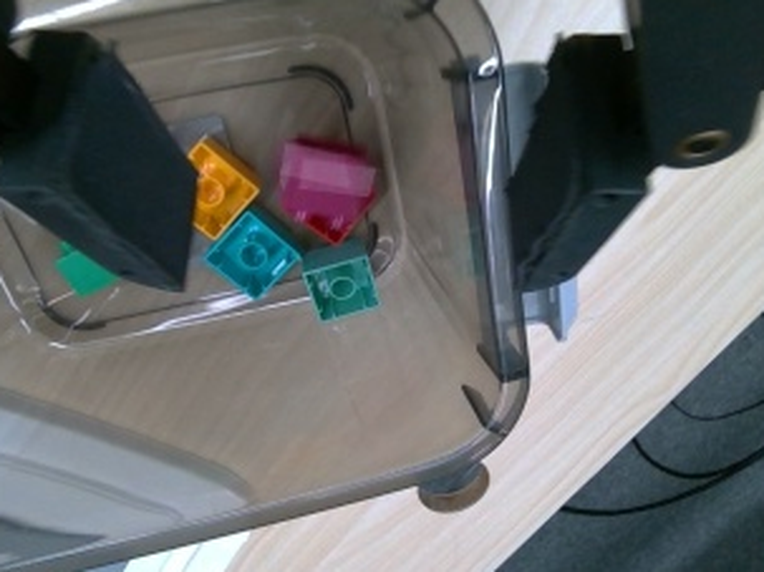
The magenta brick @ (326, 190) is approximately 1.8 in in width.
